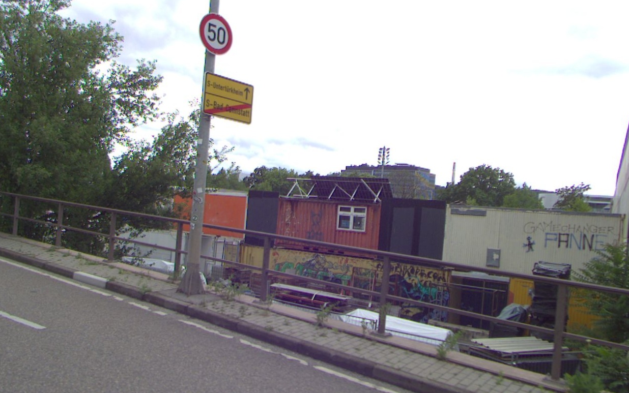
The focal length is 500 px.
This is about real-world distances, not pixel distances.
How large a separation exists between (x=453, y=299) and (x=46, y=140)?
17.9m

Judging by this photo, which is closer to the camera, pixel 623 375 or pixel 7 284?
pixel 7 284

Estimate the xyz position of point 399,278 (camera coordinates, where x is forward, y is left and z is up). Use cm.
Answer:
(2387, -406, -381)

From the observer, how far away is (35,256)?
9834mm

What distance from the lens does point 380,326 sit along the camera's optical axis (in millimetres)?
14008

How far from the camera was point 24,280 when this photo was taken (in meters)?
8.05

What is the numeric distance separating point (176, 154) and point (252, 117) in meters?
7.74

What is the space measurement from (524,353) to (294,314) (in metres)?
6.55

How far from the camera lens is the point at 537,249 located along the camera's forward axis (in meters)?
21.1

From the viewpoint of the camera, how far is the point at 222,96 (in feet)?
25.1

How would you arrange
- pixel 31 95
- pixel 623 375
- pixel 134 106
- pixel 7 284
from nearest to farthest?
pixel 7 284
pixel 623 375
pixel 31 95
pixel 134 106

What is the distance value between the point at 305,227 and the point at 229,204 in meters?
5.32

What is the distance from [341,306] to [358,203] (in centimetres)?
1077

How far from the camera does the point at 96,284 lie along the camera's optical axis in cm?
829

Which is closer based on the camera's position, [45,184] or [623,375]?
[623,375]

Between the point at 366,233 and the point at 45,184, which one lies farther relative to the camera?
the point at 366,233

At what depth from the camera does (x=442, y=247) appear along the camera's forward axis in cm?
2299

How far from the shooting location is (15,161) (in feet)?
41.2

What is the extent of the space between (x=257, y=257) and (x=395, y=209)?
27.7 ft

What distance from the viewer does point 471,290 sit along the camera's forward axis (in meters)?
21.1

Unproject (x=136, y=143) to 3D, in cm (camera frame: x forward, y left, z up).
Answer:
(1622, 574, 164)

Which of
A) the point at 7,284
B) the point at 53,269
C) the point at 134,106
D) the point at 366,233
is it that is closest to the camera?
the point at 7,284

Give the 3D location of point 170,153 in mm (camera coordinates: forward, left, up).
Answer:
(15007, 4314, 1229)
